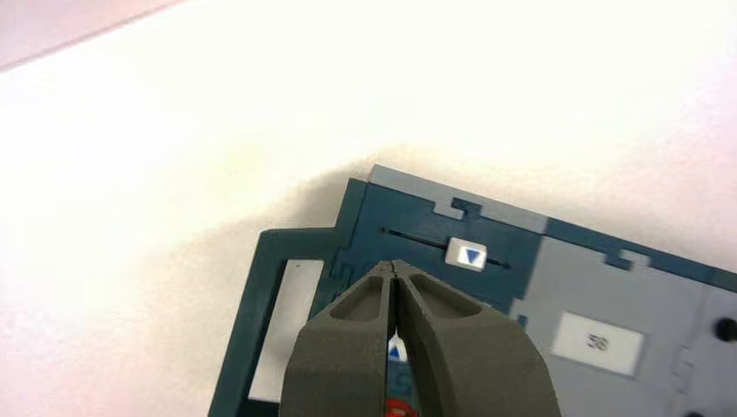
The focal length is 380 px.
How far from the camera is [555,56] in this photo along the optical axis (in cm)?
28.8

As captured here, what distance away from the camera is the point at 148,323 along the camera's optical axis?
28.1cm

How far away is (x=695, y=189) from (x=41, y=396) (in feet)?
1.733

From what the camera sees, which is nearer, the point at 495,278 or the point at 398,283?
the point at 398,283

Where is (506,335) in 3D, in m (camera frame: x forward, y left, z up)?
(0.078, -0.029, -0.026)

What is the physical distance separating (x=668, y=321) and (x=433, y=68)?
0.221m

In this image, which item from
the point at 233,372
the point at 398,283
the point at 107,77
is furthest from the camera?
the point at 107,77

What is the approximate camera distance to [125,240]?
278 millimetres

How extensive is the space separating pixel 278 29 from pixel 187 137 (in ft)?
0.344

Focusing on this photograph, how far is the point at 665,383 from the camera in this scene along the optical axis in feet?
0.687

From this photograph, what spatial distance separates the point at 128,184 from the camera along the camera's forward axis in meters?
0.277

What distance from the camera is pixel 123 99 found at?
0.275 metres

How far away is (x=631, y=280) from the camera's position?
207 mm

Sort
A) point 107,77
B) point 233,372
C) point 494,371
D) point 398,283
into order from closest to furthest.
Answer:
point 494,371
point 398,283
point 233,372
point 107,77

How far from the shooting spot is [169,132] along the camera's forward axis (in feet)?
0.908

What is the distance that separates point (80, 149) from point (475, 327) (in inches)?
12.28

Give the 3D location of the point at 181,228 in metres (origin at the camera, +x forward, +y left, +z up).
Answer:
(0.280, 0.139, -0.012)

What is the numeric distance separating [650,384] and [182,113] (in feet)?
1.141

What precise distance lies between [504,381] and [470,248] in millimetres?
131

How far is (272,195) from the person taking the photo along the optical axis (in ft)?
0.925

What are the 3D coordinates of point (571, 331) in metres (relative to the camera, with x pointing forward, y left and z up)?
(0.207, -0.113, -0.066)

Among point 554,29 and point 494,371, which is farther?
point 554,29

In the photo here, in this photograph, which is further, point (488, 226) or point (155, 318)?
point (155, 318)
